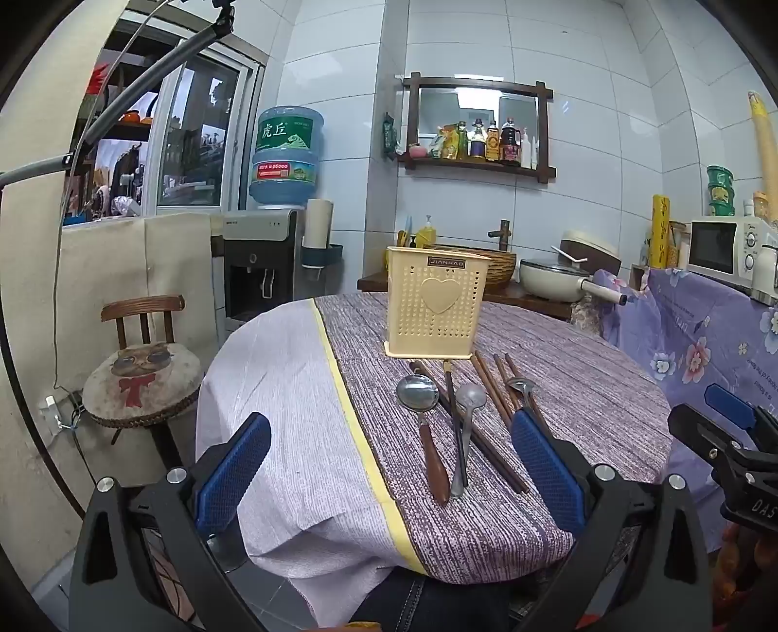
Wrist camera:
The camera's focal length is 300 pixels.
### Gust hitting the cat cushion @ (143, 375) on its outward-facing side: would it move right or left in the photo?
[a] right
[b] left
[a] right

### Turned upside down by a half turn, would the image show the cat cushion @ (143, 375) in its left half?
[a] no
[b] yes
[a] no

